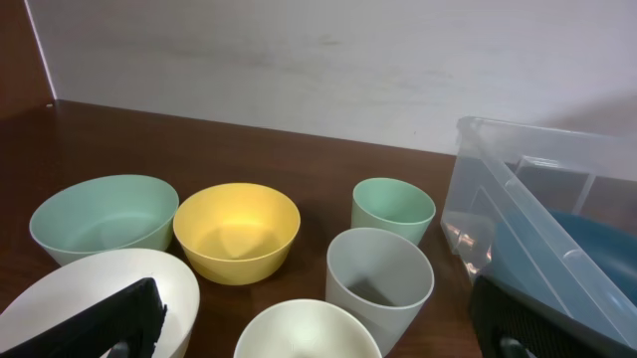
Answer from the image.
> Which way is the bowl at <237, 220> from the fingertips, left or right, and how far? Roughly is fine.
left: 4 in
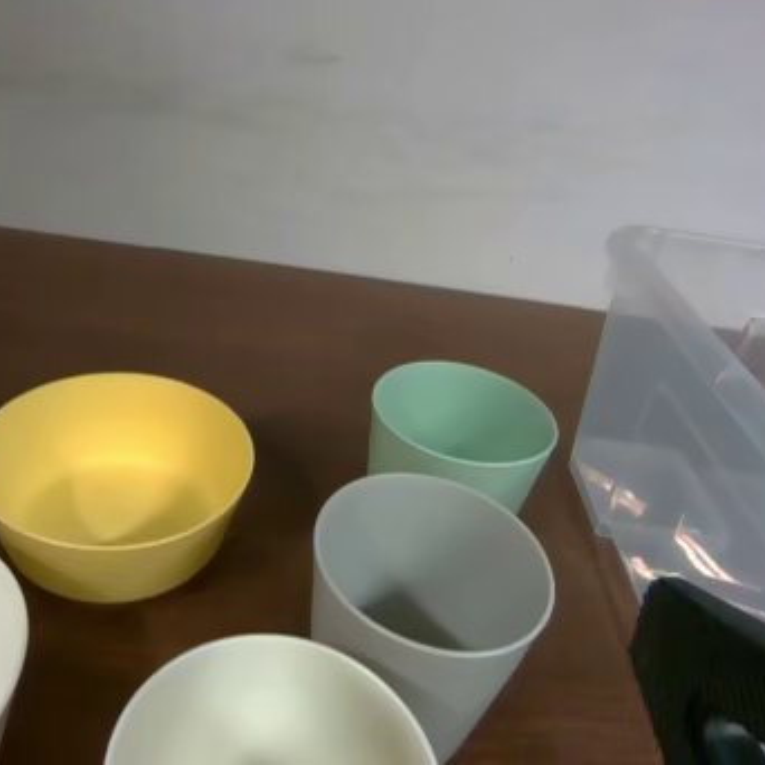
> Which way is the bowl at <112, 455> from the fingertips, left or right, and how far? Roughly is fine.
left: 4 in
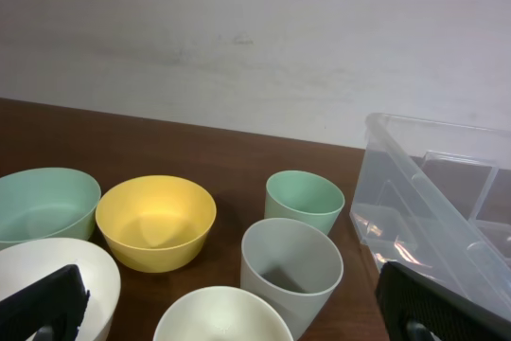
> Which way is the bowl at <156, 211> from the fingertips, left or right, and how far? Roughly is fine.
left: 4 in
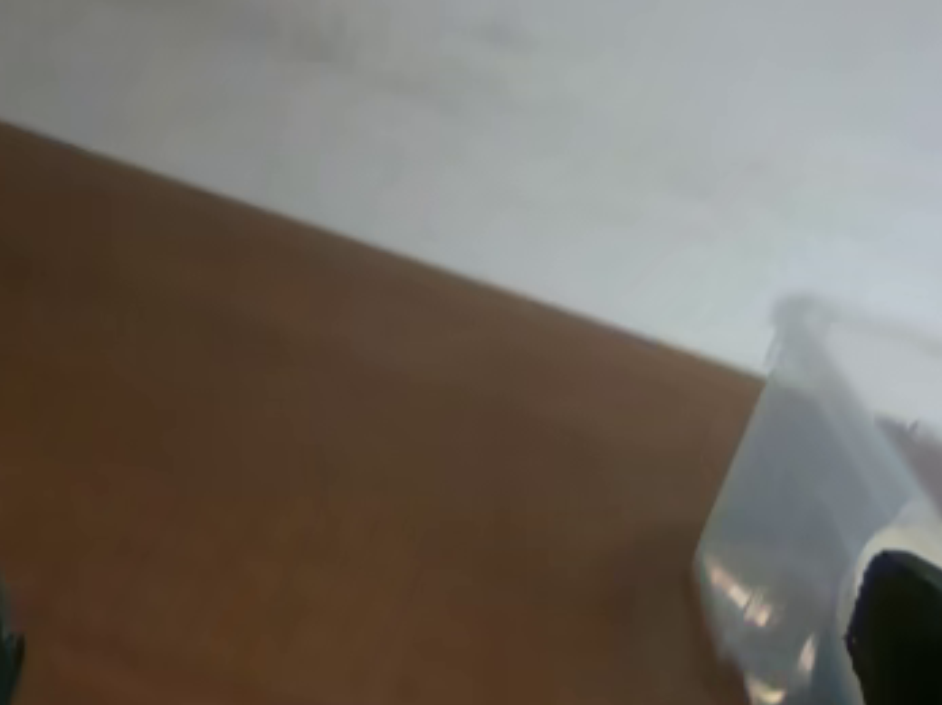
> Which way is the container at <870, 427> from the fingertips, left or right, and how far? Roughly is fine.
right: 6 in
